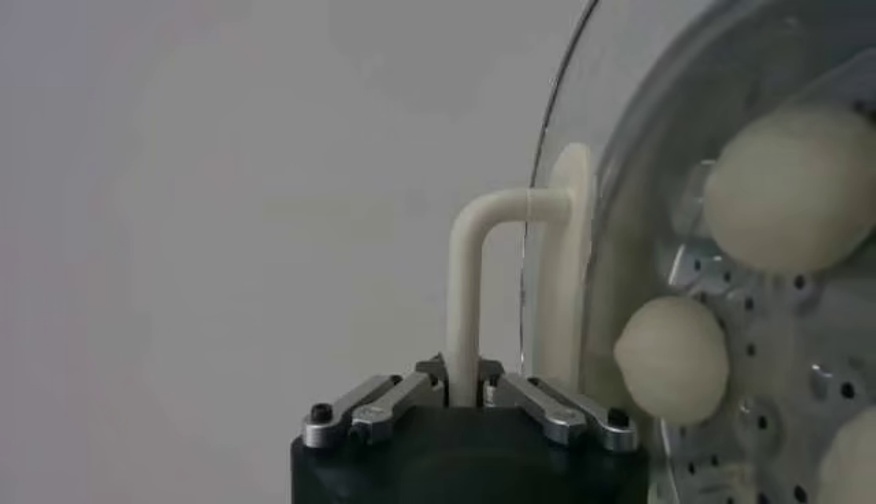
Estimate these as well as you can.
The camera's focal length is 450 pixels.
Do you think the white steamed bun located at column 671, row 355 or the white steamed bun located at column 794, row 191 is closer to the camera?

The white steamed bun located at column 794, row 191 is nearer.

